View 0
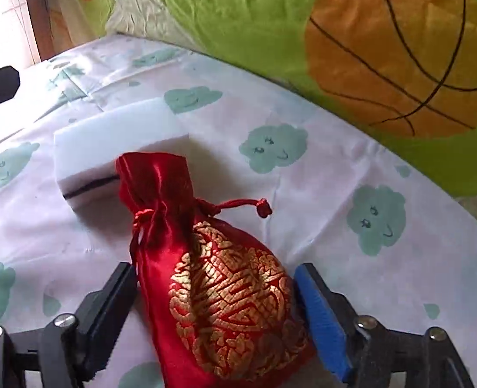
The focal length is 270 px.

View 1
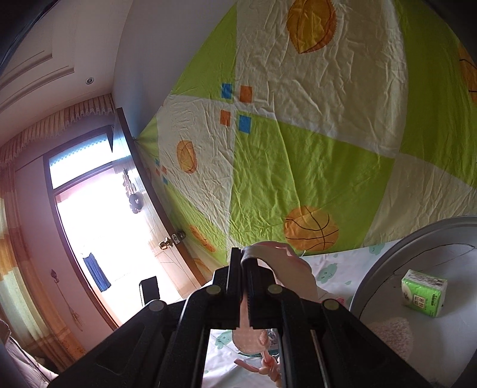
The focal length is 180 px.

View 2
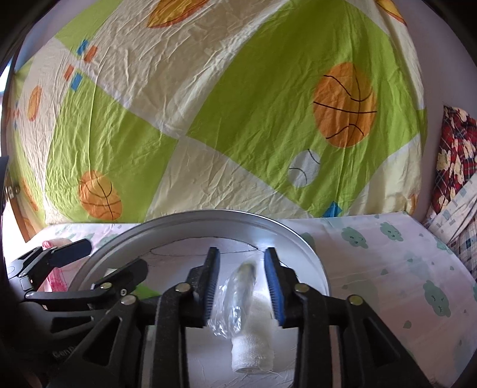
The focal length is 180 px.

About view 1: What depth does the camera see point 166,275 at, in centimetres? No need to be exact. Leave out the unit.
151
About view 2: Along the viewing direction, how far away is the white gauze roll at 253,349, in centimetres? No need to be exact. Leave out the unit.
11
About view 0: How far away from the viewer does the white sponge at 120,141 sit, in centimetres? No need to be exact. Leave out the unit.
15
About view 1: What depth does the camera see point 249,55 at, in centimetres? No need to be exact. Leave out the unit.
30
